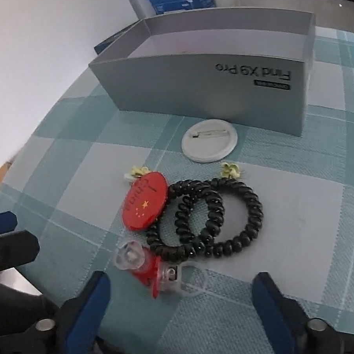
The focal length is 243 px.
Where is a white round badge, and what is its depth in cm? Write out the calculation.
Location: (209, 140)
Opposite edges: (182, 150), (236, 132)
Size in pixels = √((236 − 182)² + (150 − 132)²) = 57 px
Real size ≈ 4.2 cm
Depth = focal length × real size / size in pixels = 243 × 4.2 / 57 = 17.9 cm
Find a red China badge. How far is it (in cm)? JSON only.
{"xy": [144, 200], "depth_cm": 15.4}
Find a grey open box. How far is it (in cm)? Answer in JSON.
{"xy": [215, 87], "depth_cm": 15.1}
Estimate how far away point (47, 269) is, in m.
0.17
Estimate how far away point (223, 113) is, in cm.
17.2
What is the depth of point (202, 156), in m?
0.17
